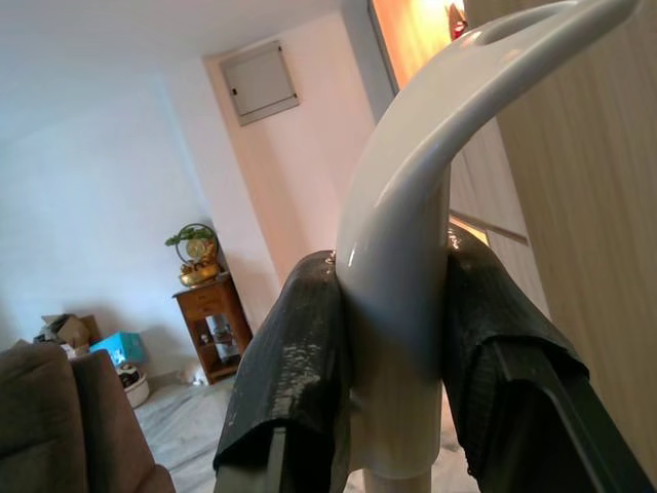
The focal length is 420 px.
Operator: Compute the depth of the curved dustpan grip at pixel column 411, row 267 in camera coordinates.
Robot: 6.8 cm
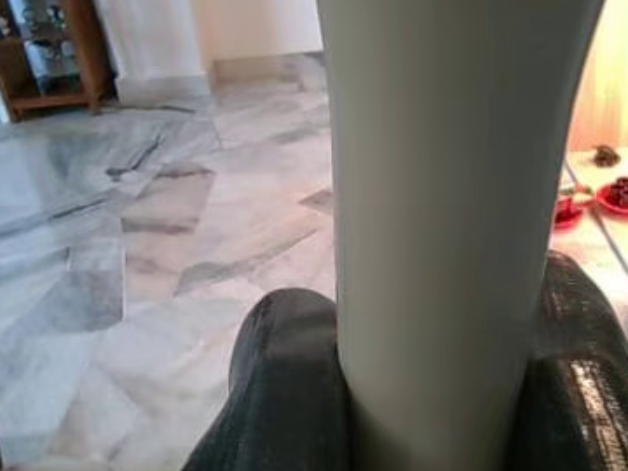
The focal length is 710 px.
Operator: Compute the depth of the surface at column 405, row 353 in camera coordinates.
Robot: 7.0 cm
